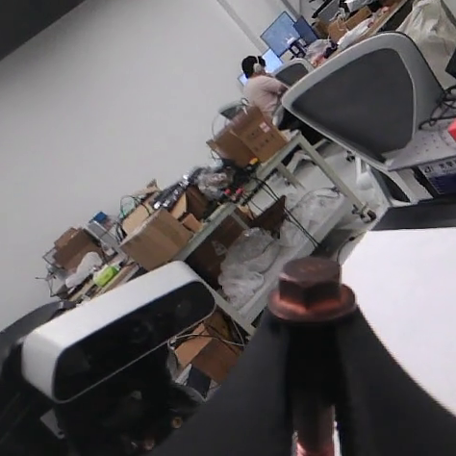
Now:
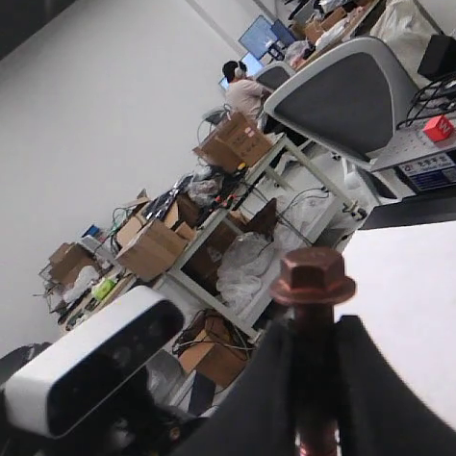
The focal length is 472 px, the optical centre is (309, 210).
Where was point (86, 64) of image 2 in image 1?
[106, 49]
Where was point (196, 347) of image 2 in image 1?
[193, 341]
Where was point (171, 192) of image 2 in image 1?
[181, 184]
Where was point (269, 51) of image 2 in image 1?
[291, 48]
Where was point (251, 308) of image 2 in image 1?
[252, 304]
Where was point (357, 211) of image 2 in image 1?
[366, 213]
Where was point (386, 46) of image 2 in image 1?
[412, 43]
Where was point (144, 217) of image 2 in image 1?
[152, 207]
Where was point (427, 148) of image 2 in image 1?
[451, 149]
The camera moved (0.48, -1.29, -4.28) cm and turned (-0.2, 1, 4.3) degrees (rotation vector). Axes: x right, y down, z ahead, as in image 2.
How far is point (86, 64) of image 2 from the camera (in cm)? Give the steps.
Match in image 1: (106, 49)
Lens distortion: small
With the camera's turn undone = (106, 49) rotated by (0.2, -1, -4.3) degrees = (84, 62)
Disparity in x = 84 - 86 = -2 px, too small to triangulate
Depth: about 445.3 cm
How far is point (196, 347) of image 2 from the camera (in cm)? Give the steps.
Match in image 1: (193, 341)
Lens distortion: small
With the camera's turn undone = (193, 341) rotated by (0.2, -1, -4.3) degrees = (194, 348)
Disparity in x = 194 - 196 = -2 px, too small to triangulate
Depth: about 270.7 cm
